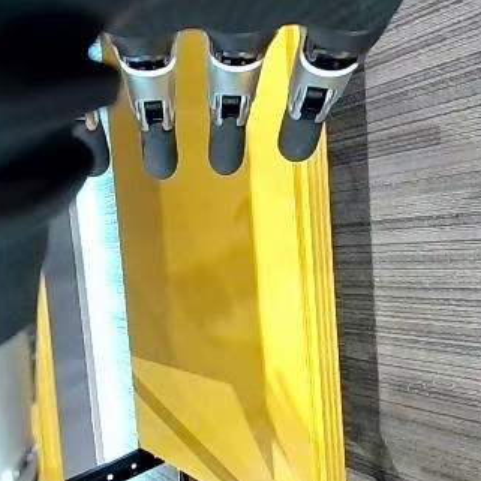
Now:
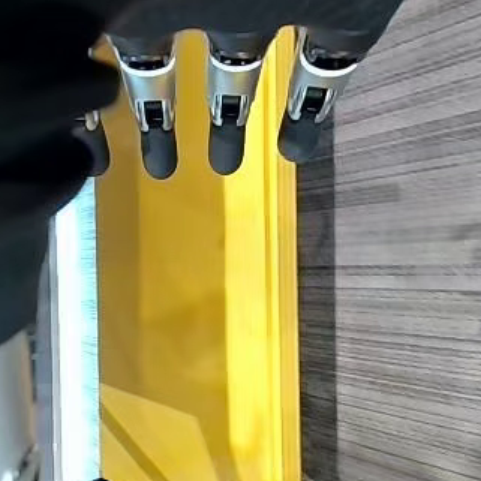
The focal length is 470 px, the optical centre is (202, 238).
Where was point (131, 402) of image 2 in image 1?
[164, 373]
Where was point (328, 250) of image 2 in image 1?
[363, 206]
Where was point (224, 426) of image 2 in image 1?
[261, 392]
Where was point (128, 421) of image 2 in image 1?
[162, 392]
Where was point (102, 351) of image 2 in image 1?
[131, 322]
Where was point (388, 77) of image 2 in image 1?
[425, 7]
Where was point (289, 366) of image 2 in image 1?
[328, 327]
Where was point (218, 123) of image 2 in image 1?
on the gripper
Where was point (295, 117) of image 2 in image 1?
on the gripper
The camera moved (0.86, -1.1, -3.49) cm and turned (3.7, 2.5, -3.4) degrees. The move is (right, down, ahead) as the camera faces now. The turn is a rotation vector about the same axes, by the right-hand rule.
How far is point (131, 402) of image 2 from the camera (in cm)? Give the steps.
Match in image 1: (164, 373)
Lens distortion: small
Without the rotation = (164, 373) rotated by (-3.7, -2.5, 3.4) degrees = (133, 404)
Parallax in x = 133 - 131 = 2 px, too small to triangulate
Depth by eye ≈ 81.1 cm
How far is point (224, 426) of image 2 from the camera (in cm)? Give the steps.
Match in image 1: (261, 392)
Lens distortion: small
Without the rotation = (261, 392) rotated by (-3.7, -2.5, 3.4) degrees = (231, 428)
Parallax in x = 231 - 224 = 7 px, too small to triangulate
Depth by eye ≈ 65.1 cm
